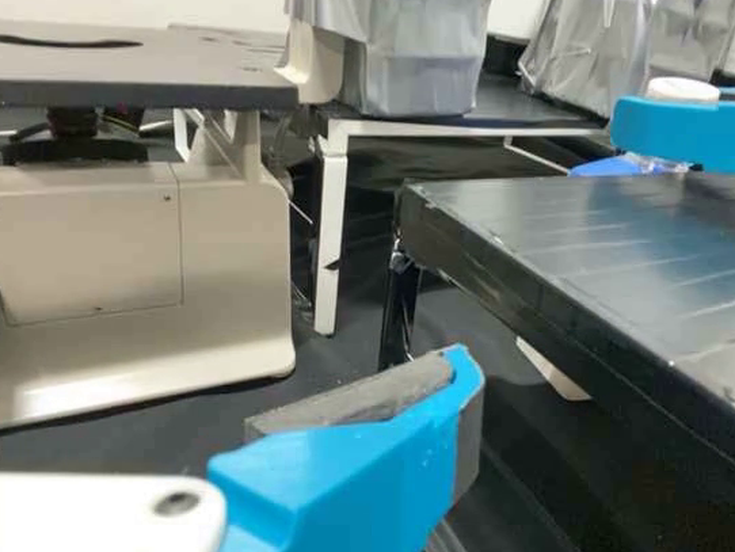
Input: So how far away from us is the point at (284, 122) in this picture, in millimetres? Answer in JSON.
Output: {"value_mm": 390}
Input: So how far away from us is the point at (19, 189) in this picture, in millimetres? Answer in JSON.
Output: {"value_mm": 305}
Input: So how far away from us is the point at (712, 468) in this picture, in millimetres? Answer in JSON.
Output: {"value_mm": 134}
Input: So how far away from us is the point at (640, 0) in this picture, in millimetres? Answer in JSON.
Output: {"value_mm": 395}
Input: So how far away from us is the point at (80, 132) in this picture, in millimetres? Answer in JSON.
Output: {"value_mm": 339}
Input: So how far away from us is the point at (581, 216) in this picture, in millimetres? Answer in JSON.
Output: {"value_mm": 241}
